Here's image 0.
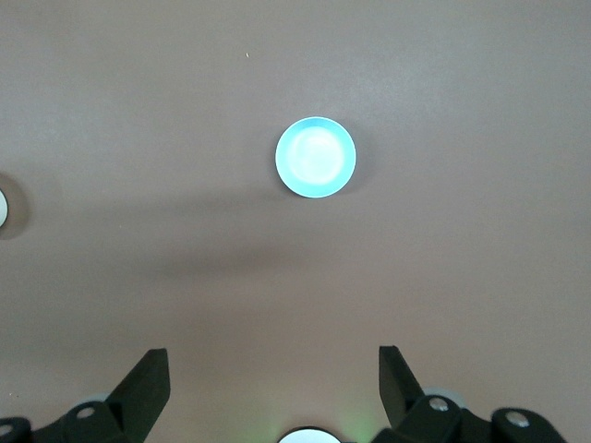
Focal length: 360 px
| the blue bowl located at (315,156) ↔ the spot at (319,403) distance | 46.1 cm |
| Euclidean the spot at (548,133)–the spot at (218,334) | 64.0 cm |
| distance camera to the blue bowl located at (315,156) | 56.1 cm |
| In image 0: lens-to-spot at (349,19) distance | 52.3 cm |
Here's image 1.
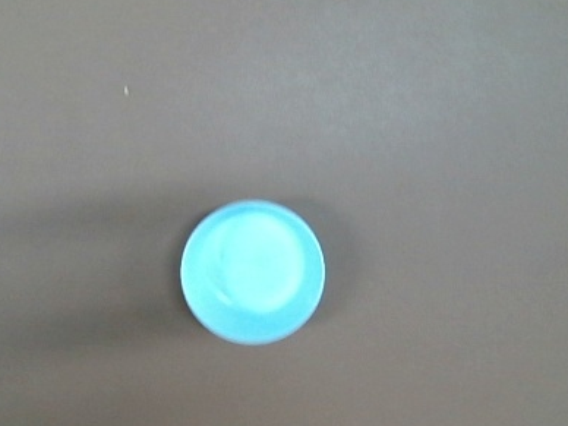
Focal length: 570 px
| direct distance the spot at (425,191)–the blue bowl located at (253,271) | 16.4 cm |
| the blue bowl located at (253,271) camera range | 50.2 cm |
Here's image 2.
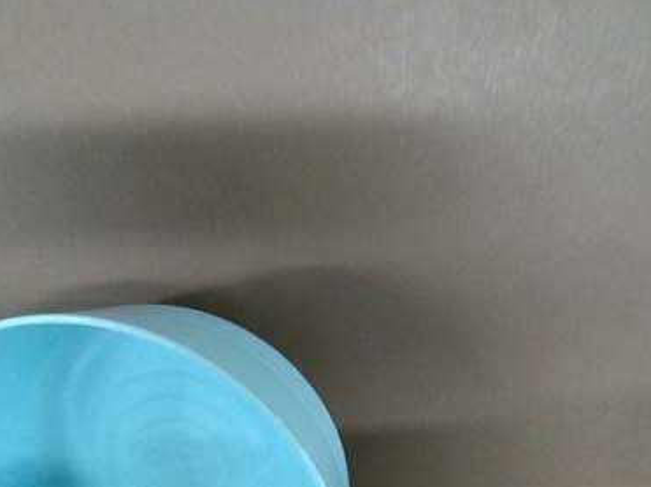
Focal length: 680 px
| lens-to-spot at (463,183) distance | 18.1 cm |
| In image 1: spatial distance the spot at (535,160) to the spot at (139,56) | 34.8 cm |
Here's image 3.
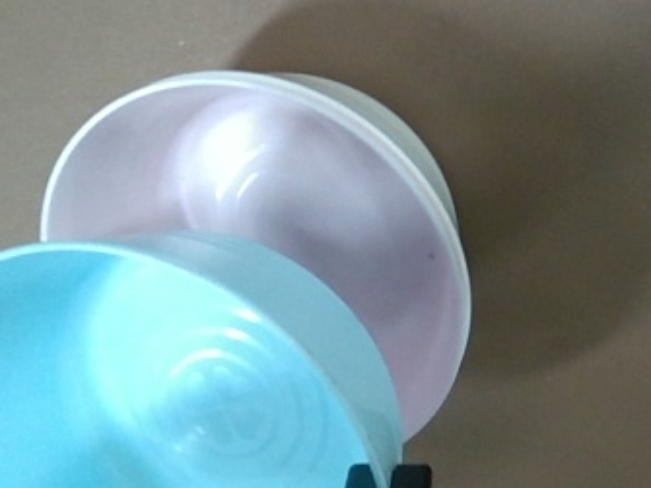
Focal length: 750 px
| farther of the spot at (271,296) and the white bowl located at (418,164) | the white bowl located at (418,164) |
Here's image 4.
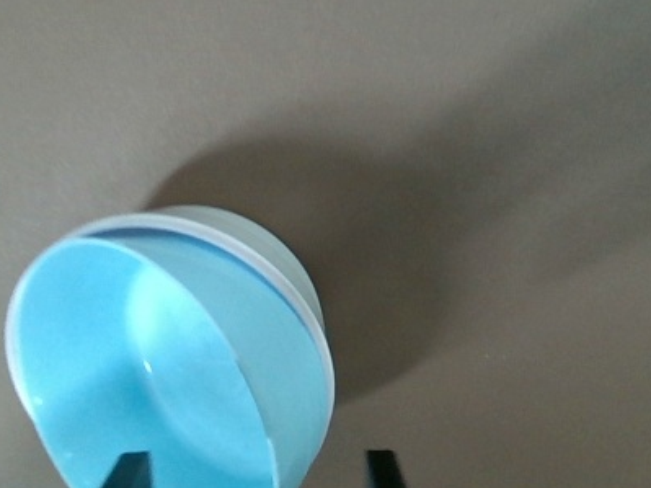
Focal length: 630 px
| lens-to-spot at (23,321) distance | 19.4 cm |
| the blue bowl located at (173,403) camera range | 24.4 cm |
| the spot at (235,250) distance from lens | 18.2 cm |
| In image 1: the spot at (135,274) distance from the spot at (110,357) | 8.4 cm |
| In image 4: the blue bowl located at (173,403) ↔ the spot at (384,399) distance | 8.3 cm |
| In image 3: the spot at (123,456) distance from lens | 20.8 cm |
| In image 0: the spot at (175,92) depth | 55.9 cm |
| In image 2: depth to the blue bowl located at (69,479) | 20.3 cm |
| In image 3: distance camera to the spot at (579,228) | 21.1 cm |
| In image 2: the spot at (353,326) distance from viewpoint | 19.1 cm |
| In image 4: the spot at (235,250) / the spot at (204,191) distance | 5.9 cm |
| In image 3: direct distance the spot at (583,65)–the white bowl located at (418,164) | 5.2 cm |
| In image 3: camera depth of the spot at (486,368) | 23.9 cm |
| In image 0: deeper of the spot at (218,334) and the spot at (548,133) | the spot at (218,334) |
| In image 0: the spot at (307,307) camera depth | 63.0 cm |
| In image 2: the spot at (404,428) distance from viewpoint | 19.4 cm |
